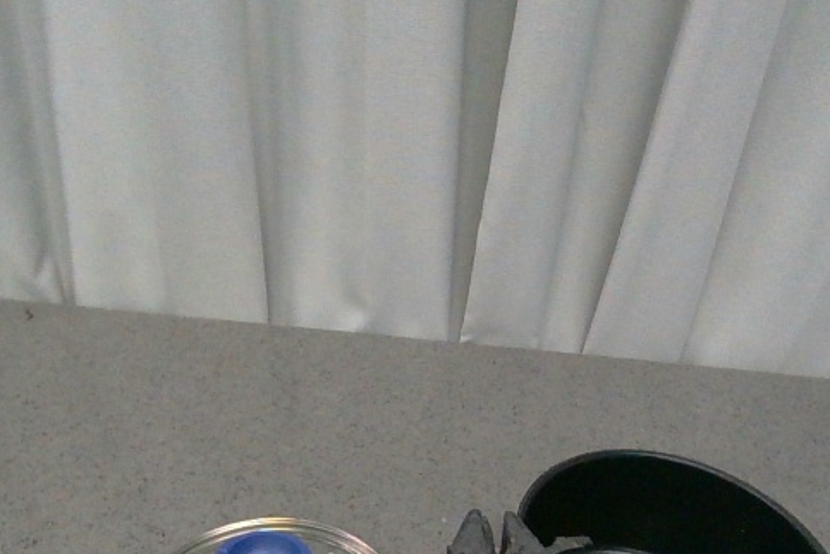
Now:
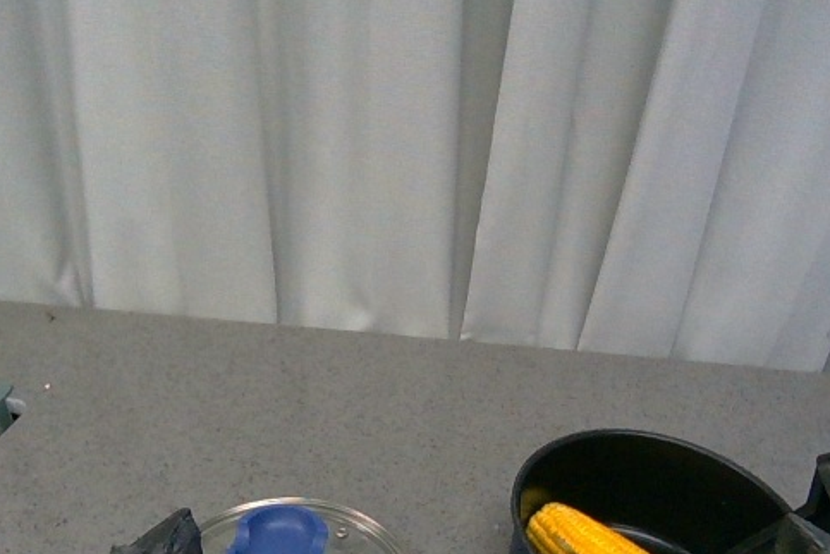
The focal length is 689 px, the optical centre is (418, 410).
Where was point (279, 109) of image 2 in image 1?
[269, 97]
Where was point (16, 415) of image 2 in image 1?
out of view
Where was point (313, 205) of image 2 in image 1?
[305, 200]
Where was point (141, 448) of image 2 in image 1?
[120, 460]
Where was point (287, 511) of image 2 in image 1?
[271, 538]
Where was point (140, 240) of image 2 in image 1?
[122, 235]
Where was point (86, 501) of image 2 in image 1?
[59, 519]
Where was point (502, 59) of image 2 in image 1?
[507, 45]
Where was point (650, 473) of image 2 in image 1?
[663, 497]
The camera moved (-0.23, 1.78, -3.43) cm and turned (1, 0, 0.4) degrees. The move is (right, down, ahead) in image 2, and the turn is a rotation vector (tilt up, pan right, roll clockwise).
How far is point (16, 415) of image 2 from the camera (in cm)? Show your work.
Same point in image 1: out of view, so can't triangulate
Depth by eye: about 60.3 cm
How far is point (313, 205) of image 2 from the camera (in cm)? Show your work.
Same point in image 1: (305, 200)
Lens distortion: small
Without the rotation = (305, 200) rotated by (-1, 0, -0.4) degrees = (304, 214)
Shift in x = 304 - 313 = -9 px, too small to triangulate
Depth by eye: about 67.2 cm
